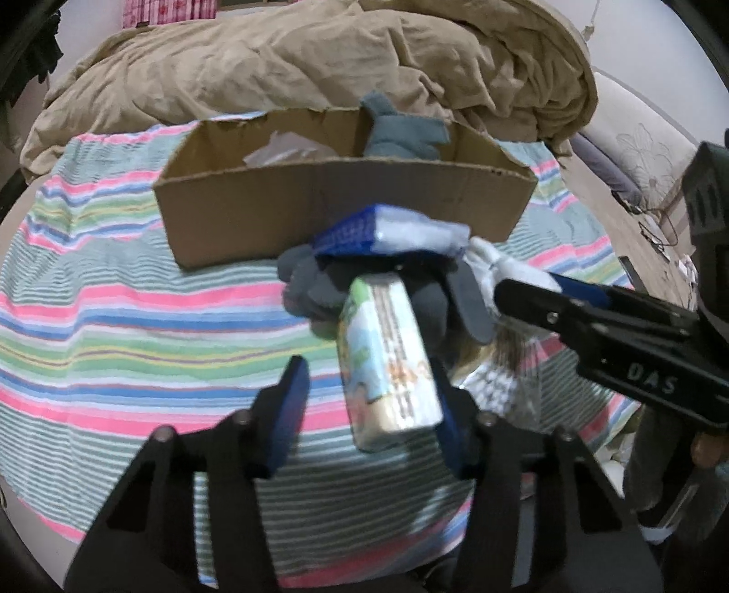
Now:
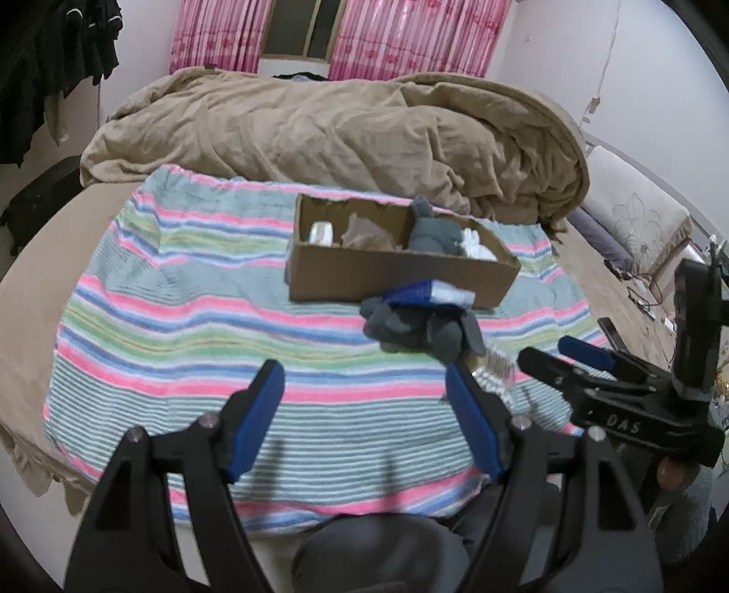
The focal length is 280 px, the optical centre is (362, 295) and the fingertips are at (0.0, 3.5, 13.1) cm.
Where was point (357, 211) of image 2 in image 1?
[282, 126]
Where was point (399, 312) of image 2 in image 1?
[332, 271]
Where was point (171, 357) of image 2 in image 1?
[67, 373]
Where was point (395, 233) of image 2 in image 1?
[341, 148]
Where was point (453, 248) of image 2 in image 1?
[431, 156]
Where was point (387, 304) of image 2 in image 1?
[313, 258]
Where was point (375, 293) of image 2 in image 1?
[301, 239]
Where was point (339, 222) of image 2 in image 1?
[257, 146]
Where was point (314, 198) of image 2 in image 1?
[222, 121]
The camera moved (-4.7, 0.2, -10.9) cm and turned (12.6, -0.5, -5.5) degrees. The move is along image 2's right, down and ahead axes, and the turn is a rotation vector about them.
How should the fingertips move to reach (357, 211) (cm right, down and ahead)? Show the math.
Match in image 1: (282, 126)
Lens distortion: too large to triangulate
Depth by eye ≈ 34.4 cm
Right of the camera ≈ -0.6 cm
Down from the camera ≈ -10.6 cm
From the fingertips = (right, down, depth) − fingertips = (-0.6, -10.6, 34.4) − (0.0, 3.5, 13.1) = (-0.6, -14.1, 21.3) cm
Between the fingers? no
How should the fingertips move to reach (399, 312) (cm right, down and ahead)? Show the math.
Match in image 1: (332, 271)
Lens distortion: small
With the camera's turn undone = (332, 271) rotated by (-12.6, 0.5, 5.5) degrees = (334, 330)
Parallax in x = 334 − 399 = -65 px
Pixels from centre = 334 − 362 = -28 px
Depth = (focal length × move right − pixels from centre × move ahead) ÷ parallax = (280 × (-4.7) − (-28) × (-10.9)) ÷ (-65) = (-1316 − 305.2) ÷ (-65) = -1621.2 ÷ (-65) = 24.9 cm
Right of the camera = (x − centre x) × depth ÷ focal length = (399 − 362) × 24.9 ÷ 280 = 3.3 cm
Down from the camera = (y − centre y) × depth ÷ focal length = (312 − 295) × 24.9 ÷ 280 = 1.5 cm
From the fingertips = (right, down, depth) − fingertips = (3.3, 1.5, 24.9) − (0.0, 3.5, 13.1) = (3.3, -2.0, 11.8) cm
Between the fingers? no
